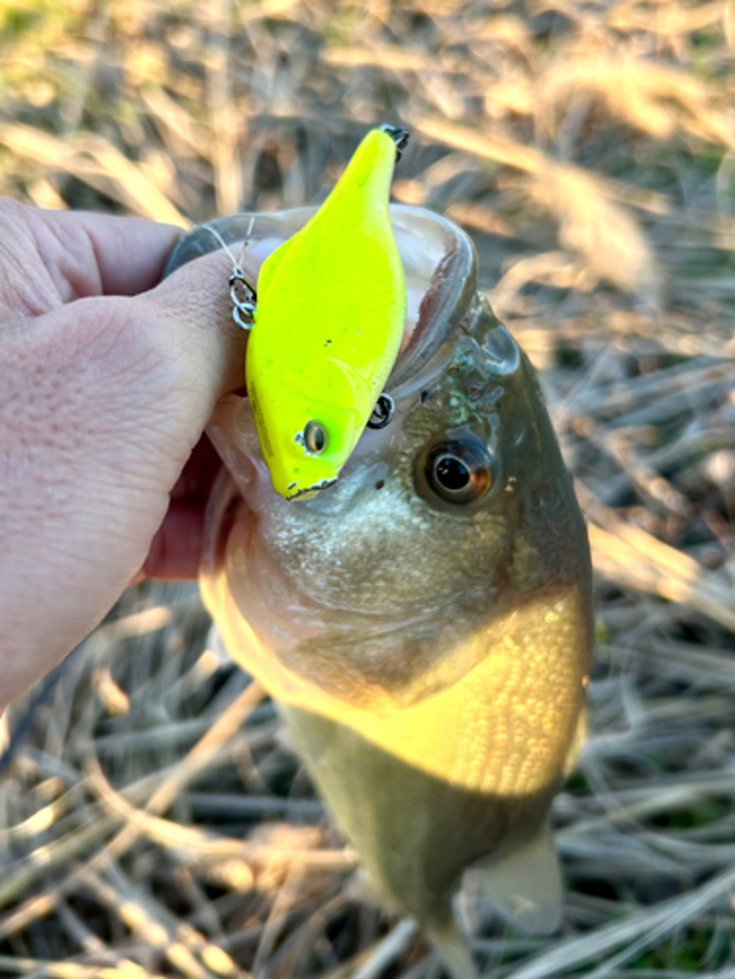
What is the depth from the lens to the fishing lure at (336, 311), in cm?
12.3
